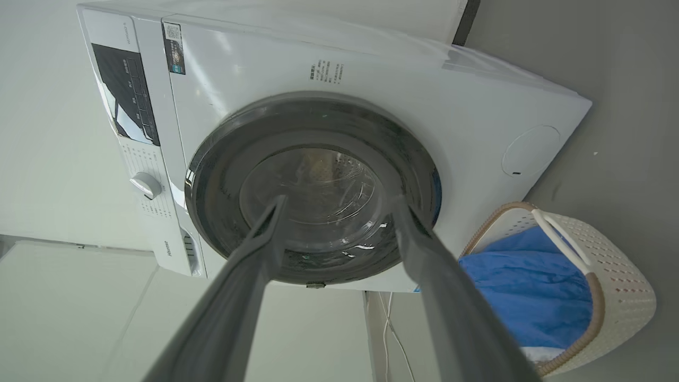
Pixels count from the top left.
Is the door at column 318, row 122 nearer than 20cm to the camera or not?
no
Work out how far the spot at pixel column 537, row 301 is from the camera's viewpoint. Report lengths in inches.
about 16.7in
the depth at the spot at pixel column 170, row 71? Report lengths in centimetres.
about 37.9cm
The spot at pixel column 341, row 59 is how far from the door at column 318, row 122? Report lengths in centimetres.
about 9.6cm
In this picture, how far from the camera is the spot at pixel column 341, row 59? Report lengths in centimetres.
about 37.6cm
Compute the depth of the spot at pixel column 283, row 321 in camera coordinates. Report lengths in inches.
about 52.3in
